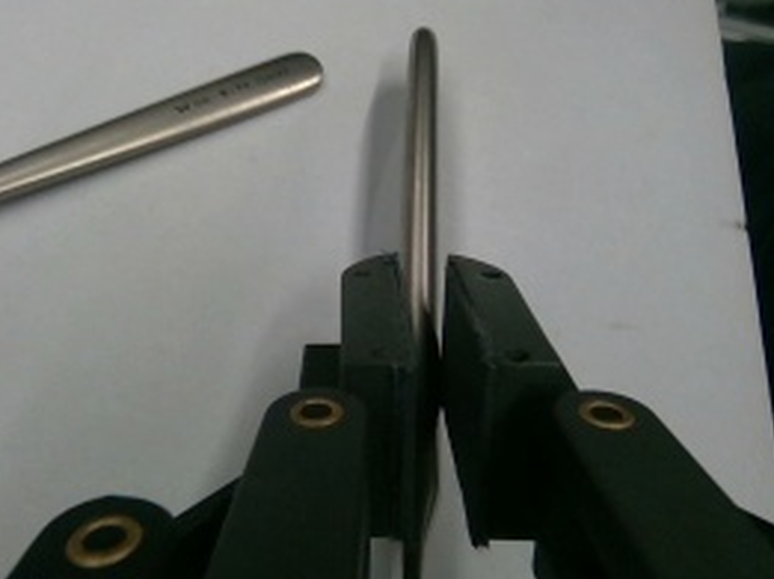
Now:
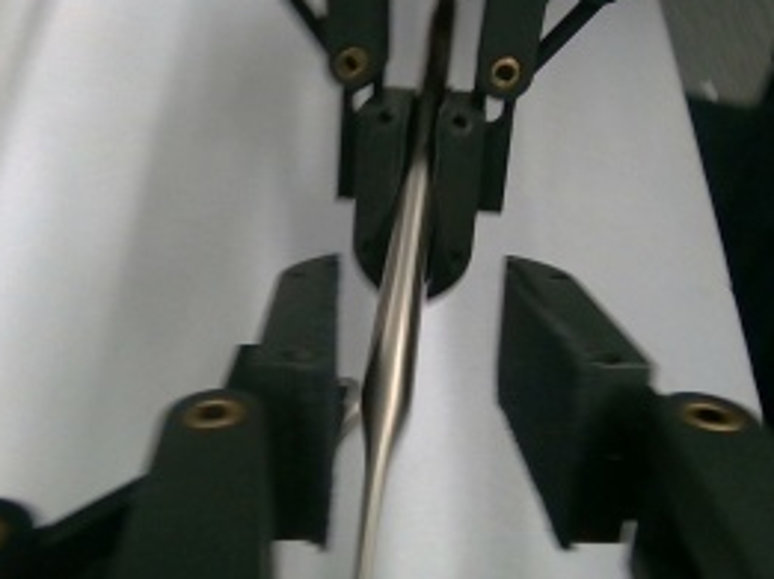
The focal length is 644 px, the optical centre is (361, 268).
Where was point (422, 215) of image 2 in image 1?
moved
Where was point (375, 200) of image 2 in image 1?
moved
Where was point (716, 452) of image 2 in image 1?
on the gripper
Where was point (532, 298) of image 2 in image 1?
on the gripper
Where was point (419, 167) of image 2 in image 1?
moved
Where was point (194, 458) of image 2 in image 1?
on the gripper
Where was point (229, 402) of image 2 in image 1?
on the gripper
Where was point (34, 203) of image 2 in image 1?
out of view
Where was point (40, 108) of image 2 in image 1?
out of view
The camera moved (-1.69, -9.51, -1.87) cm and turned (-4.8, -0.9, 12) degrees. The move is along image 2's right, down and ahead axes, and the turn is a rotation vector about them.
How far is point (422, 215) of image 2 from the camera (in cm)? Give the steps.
Same point in image 1: it moved, so can't triangulate
Depth by eye ~ 12.0 cm
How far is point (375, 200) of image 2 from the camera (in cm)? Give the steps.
Same point in image 1: it moved, so can't triangulate
Depth by eye ~ 12.1 cm
